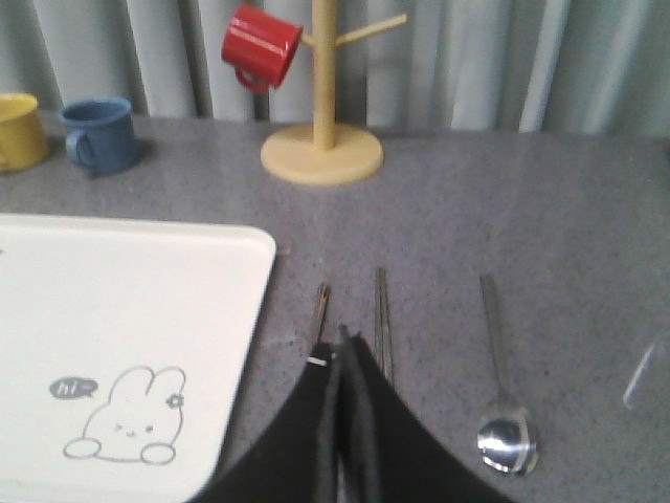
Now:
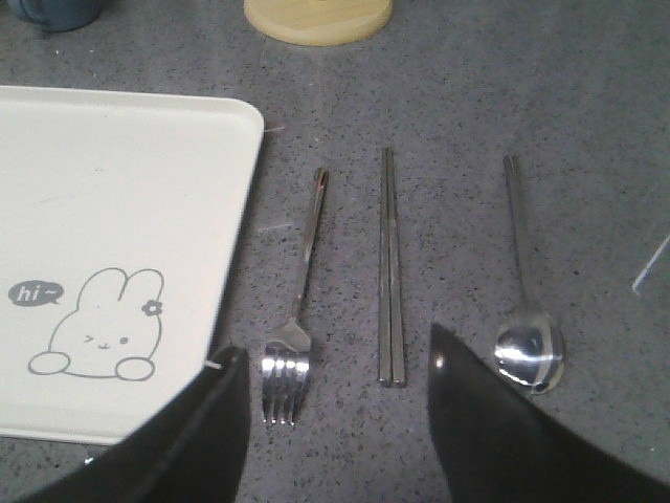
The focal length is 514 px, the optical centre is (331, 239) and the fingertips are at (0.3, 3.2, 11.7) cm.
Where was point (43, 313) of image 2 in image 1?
[79, 405]
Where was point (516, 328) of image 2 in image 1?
[496, 420]
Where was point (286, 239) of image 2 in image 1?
[293, 342]
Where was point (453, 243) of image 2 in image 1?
[439, 346]
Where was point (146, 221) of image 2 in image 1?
[171, 327]
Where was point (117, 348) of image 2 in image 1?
[143, 435]
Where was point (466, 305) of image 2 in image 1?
[451, 399]
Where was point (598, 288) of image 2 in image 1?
[566, 386]
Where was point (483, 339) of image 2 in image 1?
[467, 429]
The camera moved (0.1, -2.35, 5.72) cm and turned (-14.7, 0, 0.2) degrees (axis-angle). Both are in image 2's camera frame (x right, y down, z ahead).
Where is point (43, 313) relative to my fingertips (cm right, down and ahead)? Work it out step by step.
In image 1: (79, 405)
Lens distortion: small
Without the rotation = (79, 405) rotated by (14.7, 0, -0.2) degrees = (91, 269)
Disparity in x = 91 - 43 = 48 px
Pixels from centre = 91 - 331 = -240 px
Depth = (focal length · move right - pixels from centre · move ahead) / disparity = (514 · 0.1 - (-240) · 5.72) / 48 = (51.4 - (-1372.8)) / 48 = 1424.2 / 48 = 29.7 cm
Right of the camera ≈ -16.5 cm
Down from the camera ≈ 4.2 cm
Offset = (right, down, depth) - fingertips = (-16.5, 4.2, 29.7) - (0.3, 3.2, 11.7) = (-16.8, 1.0, 18.0) cm
Between the fingers? no
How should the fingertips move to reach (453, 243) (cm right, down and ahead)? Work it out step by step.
In image 1: (439, 346)
Lens distortion: small
Without the rotation = (439, 346) rotated by (14.7, 0, -0.2) degrees = (437, 212)
Disparity in y = 212 - 243 = -31 px
Pixels from centre = 212 - 239 = -27 px
Depth = (focal length · move down - pixels from centre · move ahead) / disparity = (514 · (-2.35) - (-27) · 5.72) / (-31) = (-1207.9 - (-154.44)) / (-31) = -1053.46 / (-31) = 34.0 cm
Right of the camera = (x - centre x) · depth / focal length = (453 - 331) · 34.0 / 514 = 8.1 cm
Down from the camera = (y - centre y) · depth / focal length = (243 - 239) · 34.0 / 514 = 0.3 cm
Offset = (right, down, depth) - fingertips = (8.1, 0.3, 34.0) - (0.3, 3.2, 11.7) = (7.8, -2.9, 22.3) cm
Between the fingers? no
